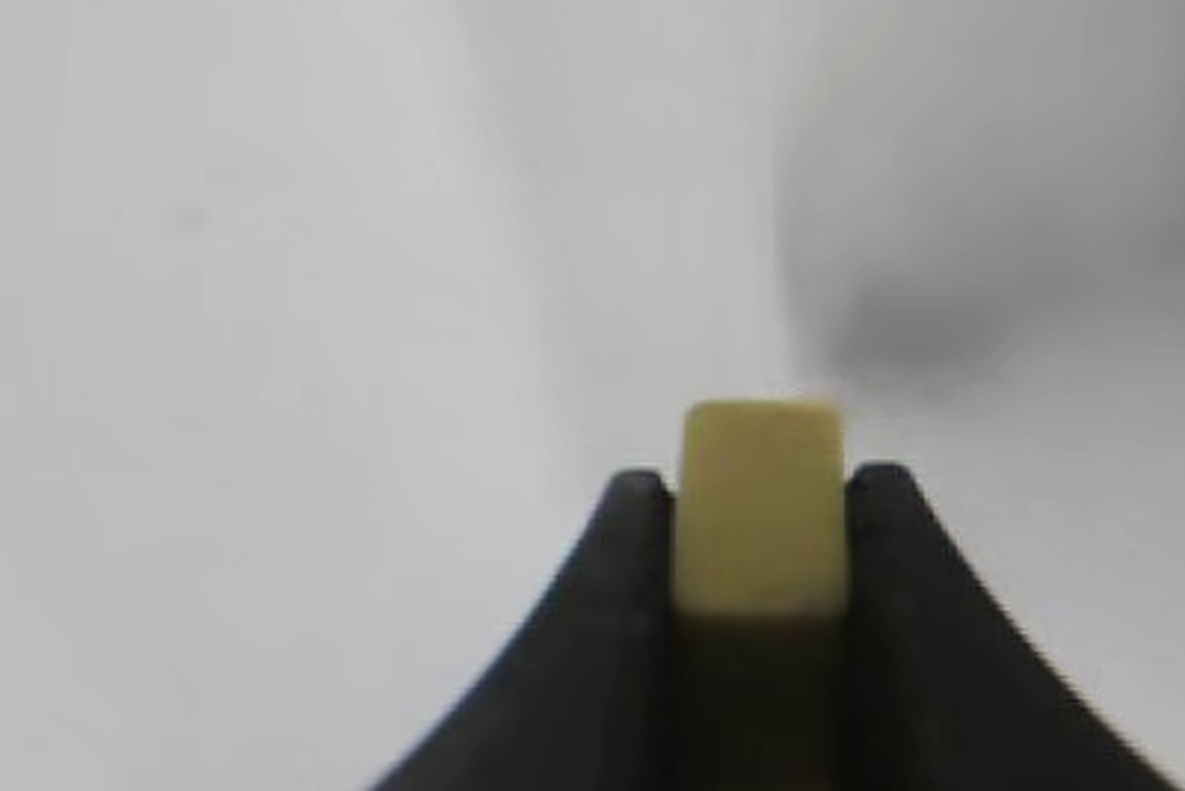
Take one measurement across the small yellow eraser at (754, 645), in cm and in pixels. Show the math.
Real size ≈ 1.1 cm
Opposite edges: (679, 645), (839, 645)
Size in pixels = 839 - 679 = 160 px
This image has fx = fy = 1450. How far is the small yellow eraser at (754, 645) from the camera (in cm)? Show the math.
Distance = focal length · real size / size in pixels = 1450 · 1.1 / 160 = 10.0 cm
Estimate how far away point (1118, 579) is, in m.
0.160
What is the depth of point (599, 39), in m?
0.132
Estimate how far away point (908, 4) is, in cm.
12.6
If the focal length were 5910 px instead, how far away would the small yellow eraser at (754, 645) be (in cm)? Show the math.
Distance = focal length · real size / size in pixels = 5910 · 1.1 / 160 = 40.6 cm
